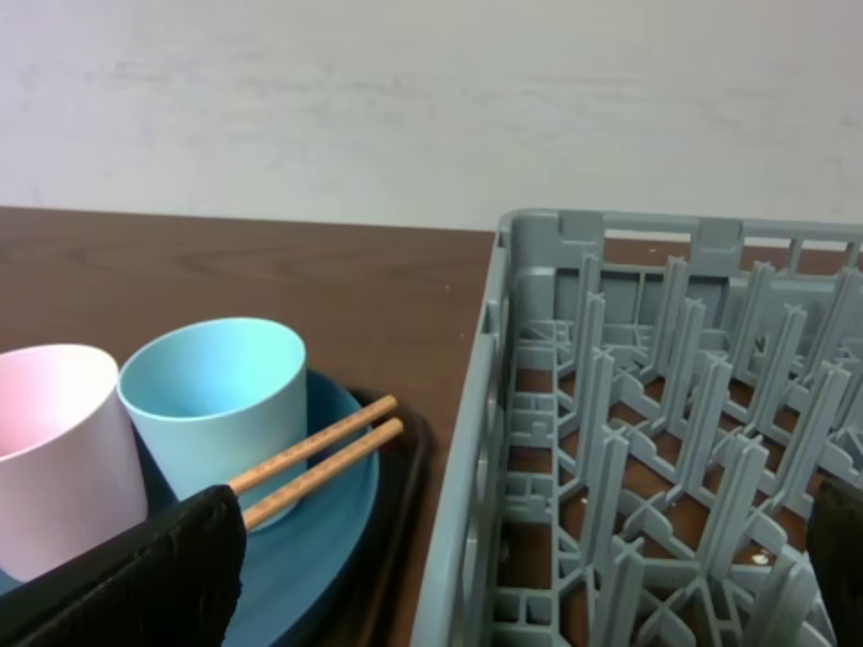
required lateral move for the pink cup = left
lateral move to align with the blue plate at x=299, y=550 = left: 102 mm
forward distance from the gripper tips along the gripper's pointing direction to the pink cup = 101 mm
